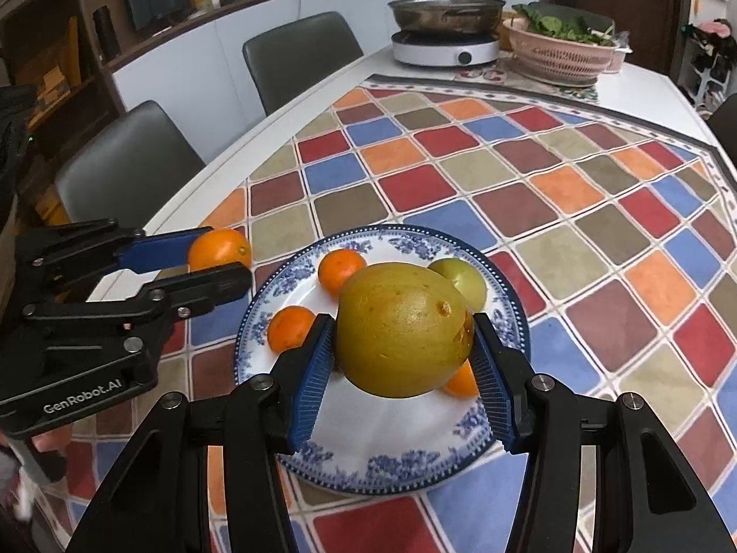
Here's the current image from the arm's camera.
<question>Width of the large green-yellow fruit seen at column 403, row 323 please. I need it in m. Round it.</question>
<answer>0.05 meters</answer>
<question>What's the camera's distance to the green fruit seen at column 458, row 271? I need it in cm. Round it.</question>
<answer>21 centimeters</answer>
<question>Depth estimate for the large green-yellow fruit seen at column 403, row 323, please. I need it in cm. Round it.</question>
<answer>10 centimeters</answer>
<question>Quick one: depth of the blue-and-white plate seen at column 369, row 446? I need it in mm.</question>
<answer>171 millimeters</answer>
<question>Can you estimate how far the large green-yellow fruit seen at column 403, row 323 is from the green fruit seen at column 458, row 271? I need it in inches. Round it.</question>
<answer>5 inches</answer>
